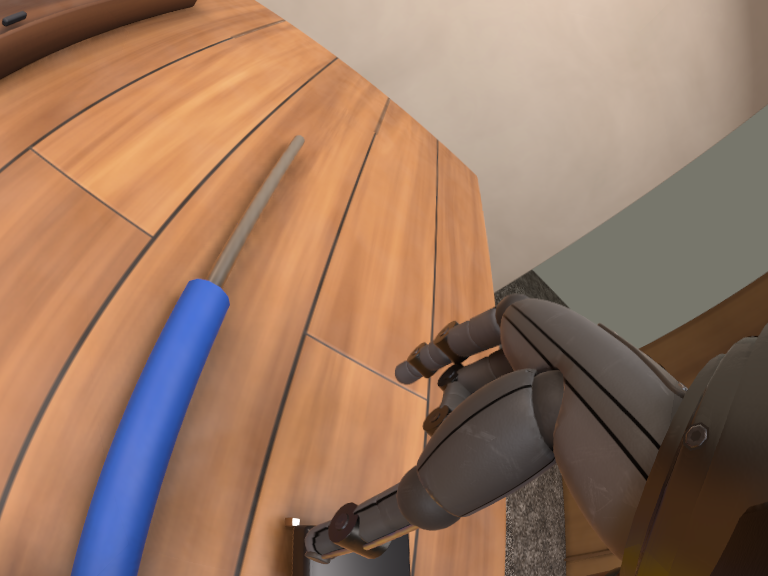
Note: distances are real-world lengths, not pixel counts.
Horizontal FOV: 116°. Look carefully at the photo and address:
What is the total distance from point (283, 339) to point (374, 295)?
3.45 inches

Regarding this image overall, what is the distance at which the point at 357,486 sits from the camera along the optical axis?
182 millimetres

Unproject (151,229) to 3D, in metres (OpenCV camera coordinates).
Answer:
(-0.124, -0.031, 0.174)

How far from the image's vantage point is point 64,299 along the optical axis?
0.126 meters

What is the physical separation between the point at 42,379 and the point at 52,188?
101 millimetres

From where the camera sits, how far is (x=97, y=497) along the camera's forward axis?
0.089 meters

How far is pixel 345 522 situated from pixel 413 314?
0.204m

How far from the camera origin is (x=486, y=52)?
0.877 metres

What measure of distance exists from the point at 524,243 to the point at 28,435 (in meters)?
1.416

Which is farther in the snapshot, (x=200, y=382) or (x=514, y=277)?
(x=514, y=277)

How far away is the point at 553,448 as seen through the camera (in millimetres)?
66

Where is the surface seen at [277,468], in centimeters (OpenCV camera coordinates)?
(-5.0, 8.5, 16.0)

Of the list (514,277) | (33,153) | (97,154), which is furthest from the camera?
(514,277)

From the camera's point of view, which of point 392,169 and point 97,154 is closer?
point 97,154

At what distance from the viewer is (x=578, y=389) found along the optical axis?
6.6 centimetres

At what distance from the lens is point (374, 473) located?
19.3 centimetres

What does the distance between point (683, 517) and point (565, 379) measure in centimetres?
4.1

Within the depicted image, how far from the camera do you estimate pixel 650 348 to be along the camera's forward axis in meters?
1.712

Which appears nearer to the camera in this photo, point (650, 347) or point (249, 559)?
point (249, 559)

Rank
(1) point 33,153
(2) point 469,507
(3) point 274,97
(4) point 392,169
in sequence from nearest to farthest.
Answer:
1. (2) point 469,507
2. (1) point 33,153
3. (3) point 274,97
4. (4) point 392,169

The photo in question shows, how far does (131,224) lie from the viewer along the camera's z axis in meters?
0.167

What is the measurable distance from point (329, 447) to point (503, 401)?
13.6cm

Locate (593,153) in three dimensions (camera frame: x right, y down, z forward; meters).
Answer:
(0.670, -0.430, 1.031)
